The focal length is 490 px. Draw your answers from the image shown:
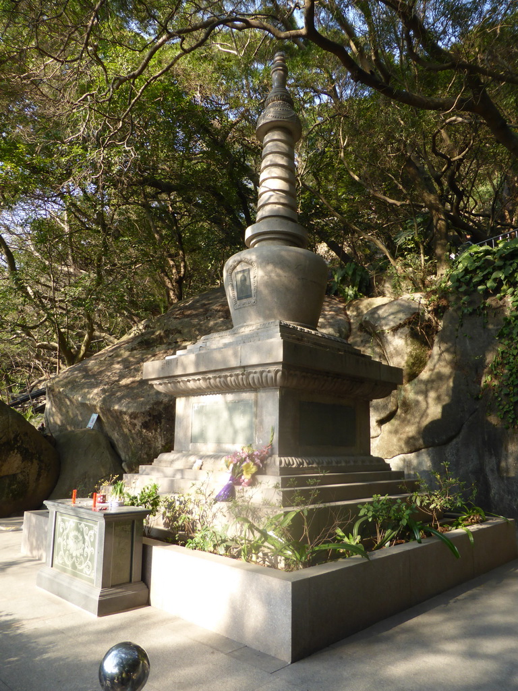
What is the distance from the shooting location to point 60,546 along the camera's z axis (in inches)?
176

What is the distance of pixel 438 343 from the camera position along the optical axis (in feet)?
32.2

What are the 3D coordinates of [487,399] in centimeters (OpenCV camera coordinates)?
(415, 98, 885)

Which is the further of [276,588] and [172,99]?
[172,99]

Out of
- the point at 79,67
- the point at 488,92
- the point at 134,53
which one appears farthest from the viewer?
the point at 134,53

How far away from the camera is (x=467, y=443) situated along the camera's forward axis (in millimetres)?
8945

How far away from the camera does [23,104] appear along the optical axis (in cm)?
949

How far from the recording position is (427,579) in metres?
4.32

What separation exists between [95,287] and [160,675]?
35.6ft

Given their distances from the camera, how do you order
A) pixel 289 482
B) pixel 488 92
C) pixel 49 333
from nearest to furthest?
pixel 289 482
pixel 488 92
pixel 49 333

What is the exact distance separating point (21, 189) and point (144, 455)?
283 inches

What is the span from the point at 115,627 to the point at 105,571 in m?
0.46

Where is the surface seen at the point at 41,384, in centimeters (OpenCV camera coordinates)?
(-781, 142, 1755)

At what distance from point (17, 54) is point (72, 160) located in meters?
2.76

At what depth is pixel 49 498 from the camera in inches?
342

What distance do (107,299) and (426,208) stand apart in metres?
8.34

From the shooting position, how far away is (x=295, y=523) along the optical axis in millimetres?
4035

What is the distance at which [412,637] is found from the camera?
341 centimetres

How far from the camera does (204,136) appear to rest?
13.5 m

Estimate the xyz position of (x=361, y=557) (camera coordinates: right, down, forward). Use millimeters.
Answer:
(803, 1667, 3838)

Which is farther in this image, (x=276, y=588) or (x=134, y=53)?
(x=134, y=53)

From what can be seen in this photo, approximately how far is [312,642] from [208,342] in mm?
3581

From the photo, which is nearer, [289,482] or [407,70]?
[289,482]
